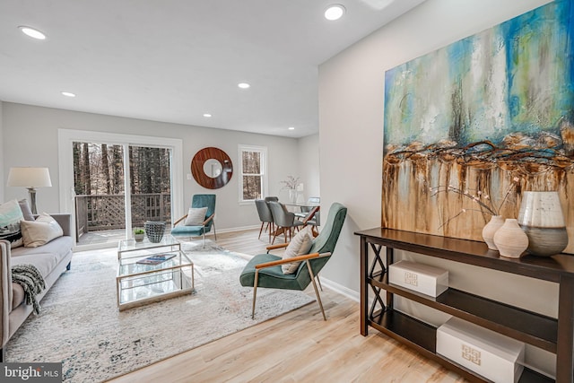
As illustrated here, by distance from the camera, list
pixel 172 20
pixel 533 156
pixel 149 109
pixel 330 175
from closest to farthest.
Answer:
pixel 533 156 → pixel 172 20 → pixel 330 175 → pixel 149 109

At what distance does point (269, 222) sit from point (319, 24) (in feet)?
11.8

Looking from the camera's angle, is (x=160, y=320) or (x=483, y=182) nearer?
(x=483, y=182)

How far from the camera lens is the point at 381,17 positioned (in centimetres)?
202

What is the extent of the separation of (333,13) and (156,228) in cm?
311

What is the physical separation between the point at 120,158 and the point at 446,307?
217 inches

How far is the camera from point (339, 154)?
2.61 m

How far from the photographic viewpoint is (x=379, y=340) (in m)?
1.88

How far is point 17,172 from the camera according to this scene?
3.26m

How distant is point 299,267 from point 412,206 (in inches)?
42.4

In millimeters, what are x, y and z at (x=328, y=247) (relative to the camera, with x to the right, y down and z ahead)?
(371, 494, 2193)

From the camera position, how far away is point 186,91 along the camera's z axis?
140 inches

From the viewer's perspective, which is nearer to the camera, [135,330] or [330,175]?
[135,330]

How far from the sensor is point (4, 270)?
1.60m

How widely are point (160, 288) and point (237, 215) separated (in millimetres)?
3531

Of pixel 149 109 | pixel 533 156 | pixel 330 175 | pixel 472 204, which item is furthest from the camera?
pixel 149 109

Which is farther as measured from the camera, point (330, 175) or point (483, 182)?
point (330, 175)

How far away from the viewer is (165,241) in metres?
3.34

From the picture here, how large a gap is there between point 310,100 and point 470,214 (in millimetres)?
3043

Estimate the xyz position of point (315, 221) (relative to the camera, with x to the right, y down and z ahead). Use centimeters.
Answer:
(55, 57, 478)

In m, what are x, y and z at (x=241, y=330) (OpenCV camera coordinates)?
(-0.37, 1.13, 2.01)

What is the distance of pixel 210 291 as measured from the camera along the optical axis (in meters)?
2.73

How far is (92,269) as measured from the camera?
3455mm
